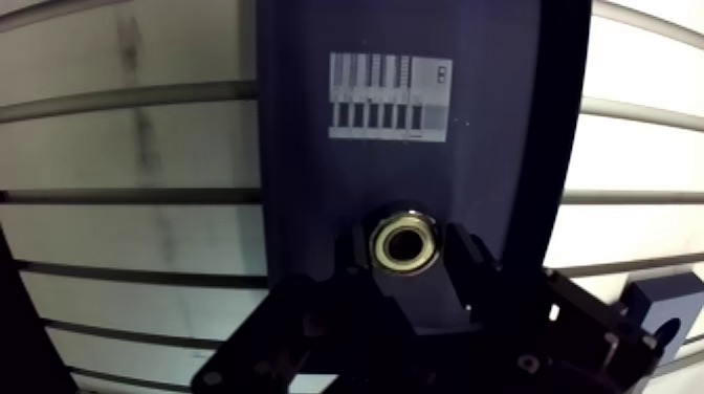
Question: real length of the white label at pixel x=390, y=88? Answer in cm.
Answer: 4.9 centimetres.

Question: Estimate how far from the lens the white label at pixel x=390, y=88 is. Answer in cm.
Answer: 15.8 centimetres.

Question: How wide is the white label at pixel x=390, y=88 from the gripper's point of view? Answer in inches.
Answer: 1.4 inches.

